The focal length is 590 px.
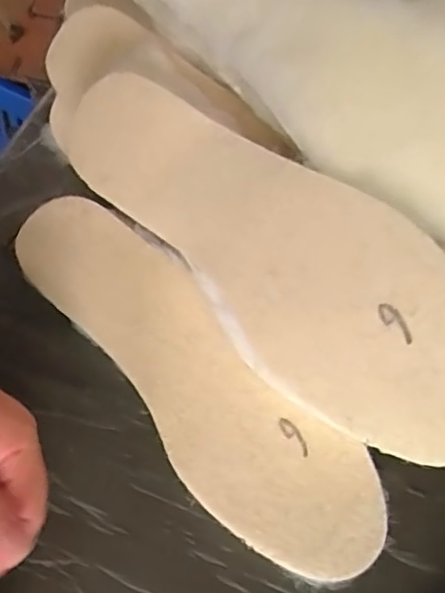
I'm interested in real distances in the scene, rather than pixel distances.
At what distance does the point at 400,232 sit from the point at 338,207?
0.103 ft

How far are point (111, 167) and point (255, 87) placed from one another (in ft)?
0.289

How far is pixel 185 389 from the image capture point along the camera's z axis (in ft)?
1.061

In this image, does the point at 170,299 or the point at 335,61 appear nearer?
the point at 335,61

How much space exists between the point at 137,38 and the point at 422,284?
0.767 ft

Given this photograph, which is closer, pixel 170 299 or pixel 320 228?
pixel 320 228

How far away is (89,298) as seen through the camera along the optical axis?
1.137 feet

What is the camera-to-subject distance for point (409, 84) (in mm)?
291

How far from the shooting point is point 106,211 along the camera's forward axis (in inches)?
14.69

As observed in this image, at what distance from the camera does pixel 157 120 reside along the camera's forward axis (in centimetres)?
32.7

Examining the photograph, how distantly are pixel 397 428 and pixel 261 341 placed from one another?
0.250 ft

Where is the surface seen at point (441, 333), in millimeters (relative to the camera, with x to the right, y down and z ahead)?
(102, 19, 283)

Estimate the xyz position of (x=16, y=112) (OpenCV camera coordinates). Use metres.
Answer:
(-0.271, -0.237, 0.775)

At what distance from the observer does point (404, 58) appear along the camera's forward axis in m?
0.293

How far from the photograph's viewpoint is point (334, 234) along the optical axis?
289 mm

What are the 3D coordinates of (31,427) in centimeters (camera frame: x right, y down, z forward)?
(-8.5, 5.8, 24.8)

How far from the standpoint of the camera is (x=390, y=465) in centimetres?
33.7

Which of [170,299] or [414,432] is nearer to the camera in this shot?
[414,432]

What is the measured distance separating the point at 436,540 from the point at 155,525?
6.05 inches

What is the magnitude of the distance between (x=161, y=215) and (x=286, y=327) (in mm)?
92

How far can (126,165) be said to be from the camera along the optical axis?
13.04 inches
